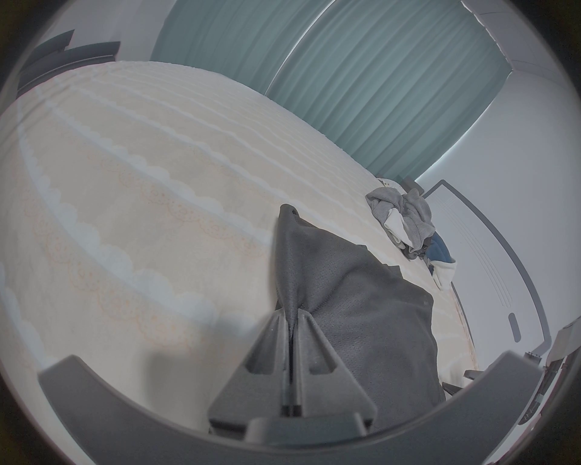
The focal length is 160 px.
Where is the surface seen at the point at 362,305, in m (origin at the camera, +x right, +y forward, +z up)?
(0.070, 0.136, -0.070)

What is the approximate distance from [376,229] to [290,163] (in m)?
0.234

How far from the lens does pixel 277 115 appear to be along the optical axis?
554 millimetres

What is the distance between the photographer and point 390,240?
0.351m

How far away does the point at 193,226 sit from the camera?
0.104 metres

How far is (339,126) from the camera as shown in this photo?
1.220m

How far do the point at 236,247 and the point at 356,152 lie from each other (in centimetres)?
162.1

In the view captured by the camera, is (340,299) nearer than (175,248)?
No

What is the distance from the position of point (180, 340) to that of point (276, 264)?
0.081 metres

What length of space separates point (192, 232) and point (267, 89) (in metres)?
1.603

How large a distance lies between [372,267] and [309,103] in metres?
1.517

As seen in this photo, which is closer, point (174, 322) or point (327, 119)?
point (174, 322)

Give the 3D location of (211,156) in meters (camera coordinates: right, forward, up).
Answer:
(-0.091, 0.161, 0.089)

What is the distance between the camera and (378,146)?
4.160 feet

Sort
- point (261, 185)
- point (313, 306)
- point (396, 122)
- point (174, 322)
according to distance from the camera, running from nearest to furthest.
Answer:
point (174, 322) → point (313, 306) → point (261, 185) → point (396, 122)

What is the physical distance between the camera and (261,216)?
151 millimetres

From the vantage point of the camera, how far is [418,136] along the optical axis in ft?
3.555

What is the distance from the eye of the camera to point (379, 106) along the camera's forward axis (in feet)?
3.326

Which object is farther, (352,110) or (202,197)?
(352,110)

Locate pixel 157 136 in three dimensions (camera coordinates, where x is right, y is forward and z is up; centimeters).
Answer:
(-15.2, 12.8, 11.0)

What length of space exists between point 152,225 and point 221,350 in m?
0.090

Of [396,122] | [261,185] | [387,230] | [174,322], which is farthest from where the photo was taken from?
[396,122]

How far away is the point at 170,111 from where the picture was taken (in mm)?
169
